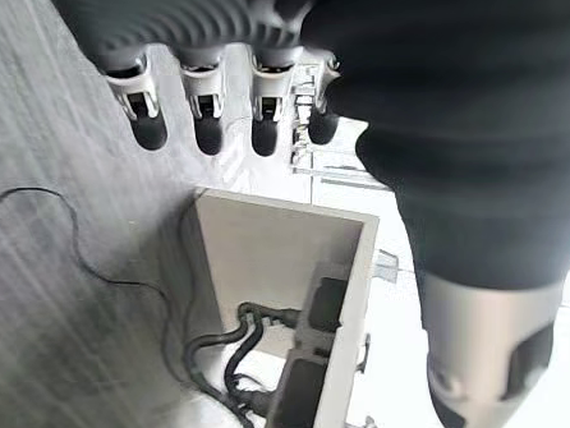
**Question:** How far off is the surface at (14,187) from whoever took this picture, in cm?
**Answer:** I'd say 71.7 cm.

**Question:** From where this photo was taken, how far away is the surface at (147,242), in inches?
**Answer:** That's 46.3 in.

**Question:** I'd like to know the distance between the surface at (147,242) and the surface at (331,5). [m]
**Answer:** It comes to 1.204 m.

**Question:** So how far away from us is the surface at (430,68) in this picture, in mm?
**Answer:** Roughly 51 mm from the viewpoint.

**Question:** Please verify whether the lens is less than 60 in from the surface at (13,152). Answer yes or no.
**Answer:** Yes.

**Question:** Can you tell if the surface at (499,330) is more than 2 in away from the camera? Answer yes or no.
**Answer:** Yes.

